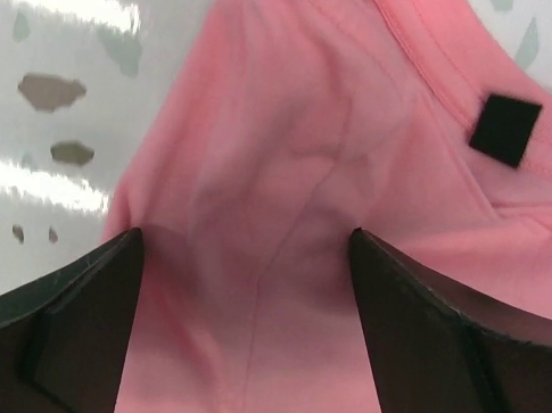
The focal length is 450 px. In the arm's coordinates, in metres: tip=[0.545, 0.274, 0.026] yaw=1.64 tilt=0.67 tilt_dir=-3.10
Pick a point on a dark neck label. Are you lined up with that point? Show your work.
Dark neck label: pixel (504, 129)
Spot straight below the gripper: (245, 237)
Gap right in the picture ≈ 0.081 m
Gap up in the picture ≈ 0.037 m
Picture right, in the arm's axes = (cos(yaw), sin(yaw)) = (cos(1.64), sin(1.64)) = (-0.069, 0.998)
Picture up, in the arm's axes = (-sin(yaw), cos(yaw)) = (-0.998, -0.069)
Move = gap right * picture right + gap up * picture up = 0.081 * (-0.069, 0.998) + 0.037 * (-0.998, -0.069) = (-0.043, 0.078) m
Target = tip + move = (0.545, 0.274) + (-0.043, 0.078) = (0.502, 0.352) m
Length of the move = sqrt((-0.043)^2 + 0.078^2) = 0.089 m
Lined up (within 0.02 m)? 0.089 >= 0.02, so no
